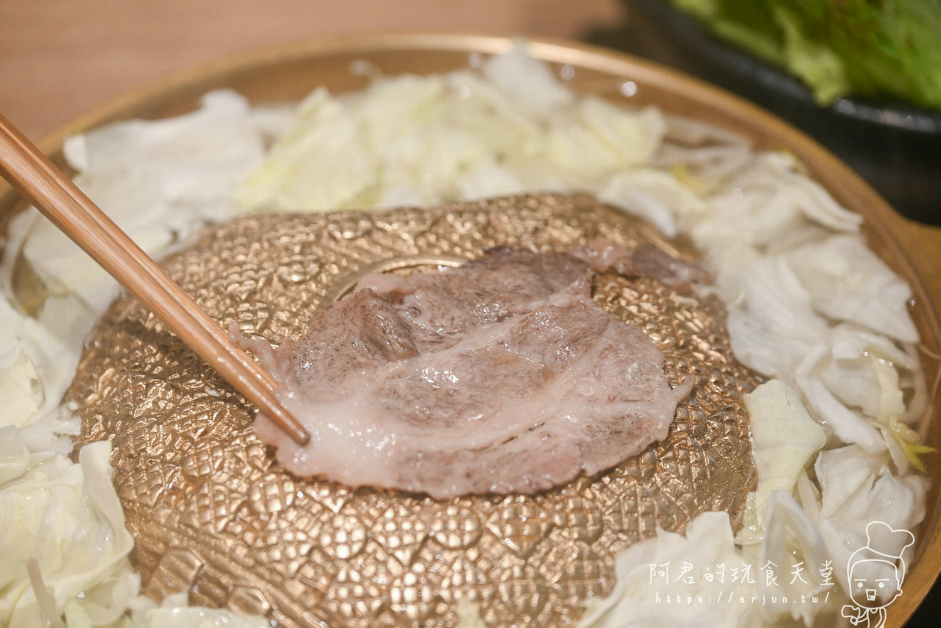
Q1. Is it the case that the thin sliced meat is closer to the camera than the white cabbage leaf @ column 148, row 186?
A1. Yes.

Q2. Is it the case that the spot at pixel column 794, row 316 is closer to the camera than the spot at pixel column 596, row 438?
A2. No.

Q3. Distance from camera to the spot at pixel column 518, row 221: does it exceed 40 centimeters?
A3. No.

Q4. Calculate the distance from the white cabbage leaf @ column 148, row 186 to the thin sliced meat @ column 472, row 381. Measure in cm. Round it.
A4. 15

